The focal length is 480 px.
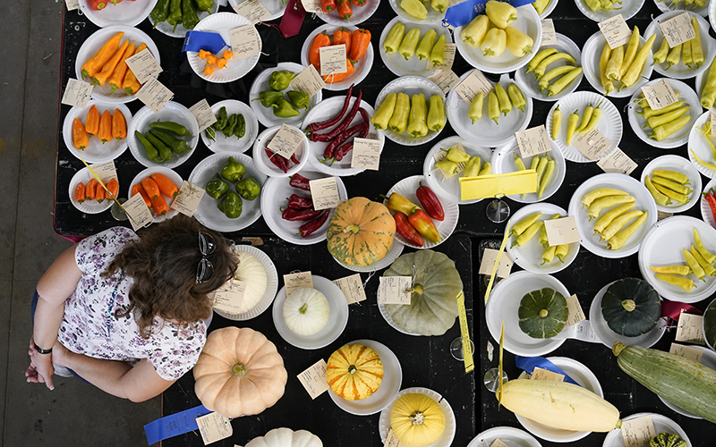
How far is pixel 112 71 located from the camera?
2846mm

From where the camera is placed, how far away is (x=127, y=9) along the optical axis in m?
2.96

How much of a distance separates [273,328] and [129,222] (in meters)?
1.04

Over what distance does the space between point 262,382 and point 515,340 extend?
1.40m

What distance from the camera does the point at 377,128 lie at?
2.78 m

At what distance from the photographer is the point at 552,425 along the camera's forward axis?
96.1 inches

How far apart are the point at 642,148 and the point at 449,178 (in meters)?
1.17

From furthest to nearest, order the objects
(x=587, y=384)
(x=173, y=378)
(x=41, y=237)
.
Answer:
(x=41, y=237)
(x=587, y=384)
(x=173, y=378)

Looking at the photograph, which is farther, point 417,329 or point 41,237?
point 41,237

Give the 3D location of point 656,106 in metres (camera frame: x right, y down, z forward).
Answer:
(1.74, -0.68, 2.81)

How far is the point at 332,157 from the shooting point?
2.79 meters

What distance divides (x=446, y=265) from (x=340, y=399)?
3.01 ft

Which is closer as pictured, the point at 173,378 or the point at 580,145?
the point at 173,378

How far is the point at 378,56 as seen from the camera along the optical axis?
2.96 m

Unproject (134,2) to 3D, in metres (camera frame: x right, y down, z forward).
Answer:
(-1.37, -1.36, 2.96)

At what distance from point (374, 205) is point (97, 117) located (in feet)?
5.59

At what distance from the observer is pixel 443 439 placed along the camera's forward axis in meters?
2.55

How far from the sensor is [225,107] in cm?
281

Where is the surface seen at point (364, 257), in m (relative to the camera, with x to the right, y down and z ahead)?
(0.04, 0.18, 2.55)

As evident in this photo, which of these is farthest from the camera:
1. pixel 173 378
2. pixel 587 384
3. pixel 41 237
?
pixel 41 237

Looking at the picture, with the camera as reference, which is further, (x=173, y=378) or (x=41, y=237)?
(x=41, y=237)

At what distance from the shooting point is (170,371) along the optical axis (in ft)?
7.11

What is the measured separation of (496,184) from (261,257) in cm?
136
